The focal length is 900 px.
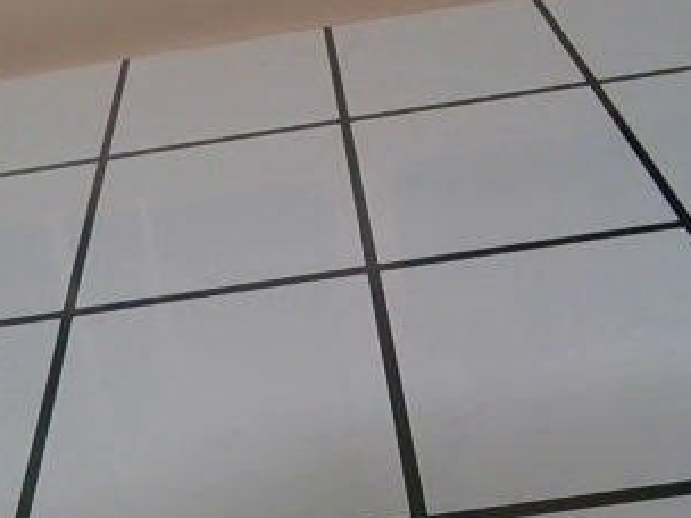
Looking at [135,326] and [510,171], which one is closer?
[135,326]

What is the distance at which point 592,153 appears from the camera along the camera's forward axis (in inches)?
12.99

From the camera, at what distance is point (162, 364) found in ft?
0.864

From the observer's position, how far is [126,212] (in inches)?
13.16

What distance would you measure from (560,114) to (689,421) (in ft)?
0.525

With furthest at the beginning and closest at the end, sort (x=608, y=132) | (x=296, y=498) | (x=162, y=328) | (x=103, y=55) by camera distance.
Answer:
(x=103, y=55) > (x=608, y=132) > (x=162, y=328) > (x=296, y=498)

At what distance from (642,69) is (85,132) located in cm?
23.4

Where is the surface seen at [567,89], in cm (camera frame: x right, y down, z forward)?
(8.8, -6.7, 36.9)

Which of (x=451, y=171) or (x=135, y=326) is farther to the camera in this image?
(x=451, y=171)

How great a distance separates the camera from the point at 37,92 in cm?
43.0

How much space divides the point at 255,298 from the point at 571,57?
7.46 inches

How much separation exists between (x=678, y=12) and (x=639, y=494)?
0.896 feet

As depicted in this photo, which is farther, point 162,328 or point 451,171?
point 451,171

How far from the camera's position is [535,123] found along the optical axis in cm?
35.1

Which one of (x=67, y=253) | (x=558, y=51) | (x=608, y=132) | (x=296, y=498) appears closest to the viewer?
(x=296, y=498)

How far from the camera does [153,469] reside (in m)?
0.230

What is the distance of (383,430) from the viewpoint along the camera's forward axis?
0.233 metres

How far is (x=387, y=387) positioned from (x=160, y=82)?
0.231 m

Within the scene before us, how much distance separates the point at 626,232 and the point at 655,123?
7.0 centimetres

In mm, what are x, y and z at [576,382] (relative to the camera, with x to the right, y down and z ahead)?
(61, 33, 240)

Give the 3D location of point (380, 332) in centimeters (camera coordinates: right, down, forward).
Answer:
(1.0, 2.2, 26.4)

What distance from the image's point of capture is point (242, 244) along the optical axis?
0.309m

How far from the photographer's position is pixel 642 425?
225mm
